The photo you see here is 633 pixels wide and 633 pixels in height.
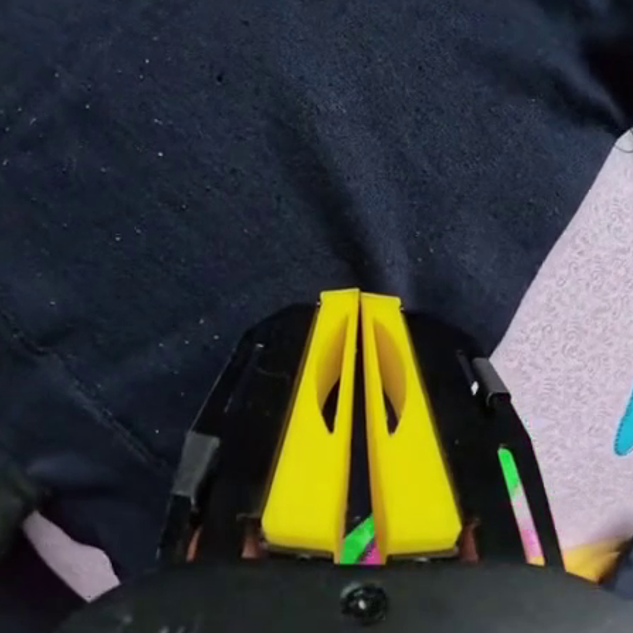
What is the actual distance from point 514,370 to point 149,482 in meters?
0.229

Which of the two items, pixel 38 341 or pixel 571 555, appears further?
pixel 571 555

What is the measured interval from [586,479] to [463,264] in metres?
0.202

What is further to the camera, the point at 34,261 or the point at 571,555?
the point at 571,555

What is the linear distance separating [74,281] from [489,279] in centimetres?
23.0

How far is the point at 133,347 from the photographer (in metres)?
0.203

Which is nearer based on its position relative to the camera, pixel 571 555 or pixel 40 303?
pixel 40 303

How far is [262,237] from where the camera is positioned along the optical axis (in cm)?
20.0

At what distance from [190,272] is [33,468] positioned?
0.548 ft

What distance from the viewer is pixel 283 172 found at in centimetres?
19.6

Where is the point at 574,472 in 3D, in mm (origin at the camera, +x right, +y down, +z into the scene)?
(187, 119, 244)

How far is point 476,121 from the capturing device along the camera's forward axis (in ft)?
0.645

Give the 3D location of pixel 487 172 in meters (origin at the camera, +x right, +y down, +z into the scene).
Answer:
(0.096, -0.081, 0.202)

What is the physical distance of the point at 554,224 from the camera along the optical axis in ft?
0.693

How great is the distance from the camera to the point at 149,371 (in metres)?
0.205

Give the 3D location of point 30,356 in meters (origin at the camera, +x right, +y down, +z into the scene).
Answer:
(-0.166, 0.024, 0.200)

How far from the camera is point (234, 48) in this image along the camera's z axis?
183mm

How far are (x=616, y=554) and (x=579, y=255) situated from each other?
0.844ft

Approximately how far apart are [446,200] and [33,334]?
9.60 inches

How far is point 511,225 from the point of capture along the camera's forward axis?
0.684 feet

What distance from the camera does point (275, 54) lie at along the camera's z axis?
0.185 meters
